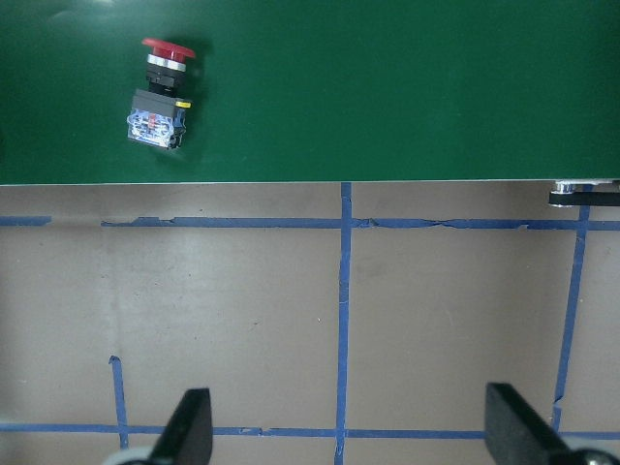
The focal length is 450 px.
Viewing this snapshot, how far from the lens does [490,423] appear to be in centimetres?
14.0

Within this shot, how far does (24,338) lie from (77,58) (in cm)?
30.9

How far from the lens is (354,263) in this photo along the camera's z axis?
461mm

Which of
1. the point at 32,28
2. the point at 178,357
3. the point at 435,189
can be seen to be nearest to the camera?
the point at 32,28

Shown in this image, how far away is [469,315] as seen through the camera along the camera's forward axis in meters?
0.470

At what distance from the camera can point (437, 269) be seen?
461mm

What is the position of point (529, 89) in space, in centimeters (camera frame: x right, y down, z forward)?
(17.2, -11.4, 35.7)

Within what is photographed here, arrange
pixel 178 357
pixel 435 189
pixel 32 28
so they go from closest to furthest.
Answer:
pixel 32 28 < pixel 435 189 < pixel 178 357

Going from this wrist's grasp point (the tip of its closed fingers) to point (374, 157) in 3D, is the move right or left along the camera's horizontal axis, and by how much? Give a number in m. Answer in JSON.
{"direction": "right", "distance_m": 0.039}

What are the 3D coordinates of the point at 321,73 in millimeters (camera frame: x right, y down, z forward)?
(7, -127, 358)

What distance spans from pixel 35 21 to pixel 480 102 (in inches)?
14.08

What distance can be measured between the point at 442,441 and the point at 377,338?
14.4 cm

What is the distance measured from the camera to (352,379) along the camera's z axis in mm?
487

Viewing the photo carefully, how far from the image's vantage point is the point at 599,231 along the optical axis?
449 mm

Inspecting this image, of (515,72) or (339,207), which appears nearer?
(515,72)

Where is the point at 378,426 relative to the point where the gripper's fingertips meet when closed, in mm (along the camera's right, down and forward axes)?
(62, 157, 338)

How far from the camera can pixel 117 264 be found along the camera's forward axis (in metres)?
0.466

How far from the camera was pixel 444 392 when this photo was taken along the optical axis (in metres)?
0.489

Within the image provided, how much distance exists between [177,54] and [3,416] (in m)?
0.451

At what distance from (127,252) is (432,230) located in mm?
311

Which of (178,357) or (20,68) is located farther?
(178,357)

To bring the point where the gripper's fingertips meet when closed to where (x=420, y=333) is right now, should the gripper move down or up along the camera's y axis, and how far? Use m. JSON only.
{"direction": "down", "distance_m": 0.049}

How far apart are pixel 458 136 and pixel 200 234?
0.863ft

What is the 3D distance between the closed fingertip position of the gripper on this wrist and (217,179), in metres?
0.250

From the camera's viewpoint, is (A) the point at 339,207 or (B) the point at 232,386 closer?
(A) the point at 339,207

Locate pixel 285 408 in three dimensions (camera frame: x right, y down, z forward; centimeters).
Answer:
(-2.9, 19.3, 49.6)

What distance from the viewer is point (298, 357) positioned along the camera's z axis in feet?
1.585
